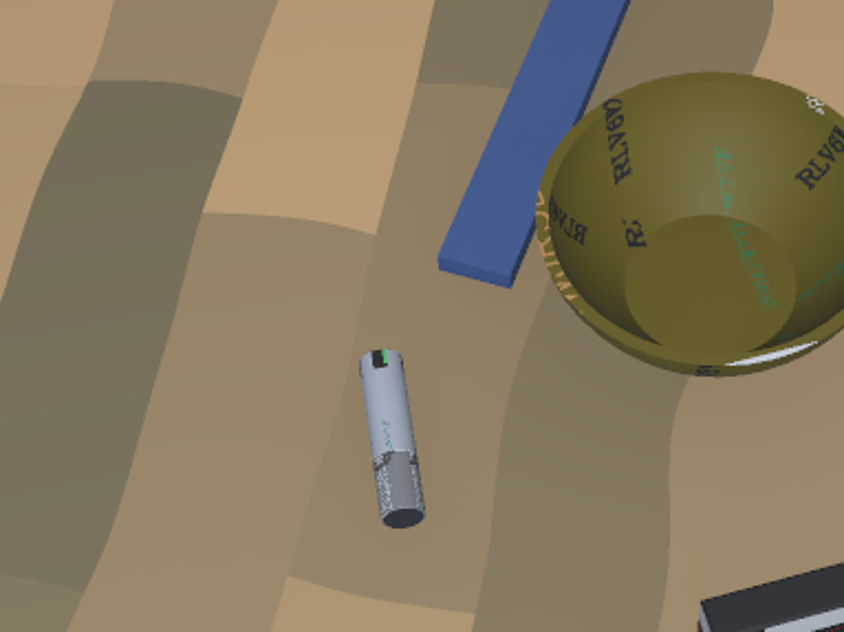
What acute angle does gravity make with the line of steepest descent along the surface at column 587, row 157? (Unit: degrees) 21
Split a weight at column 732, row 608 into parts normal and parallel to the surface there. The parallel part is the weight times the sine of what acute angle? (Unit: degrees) 1
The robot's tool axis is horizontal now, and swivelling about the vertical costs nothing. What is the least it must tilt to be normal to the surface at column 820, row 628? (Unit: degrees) 0
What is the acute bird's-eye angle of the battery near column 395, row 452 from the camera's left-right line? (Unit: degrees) 83
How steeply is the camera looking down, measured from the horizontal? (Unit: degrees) 57
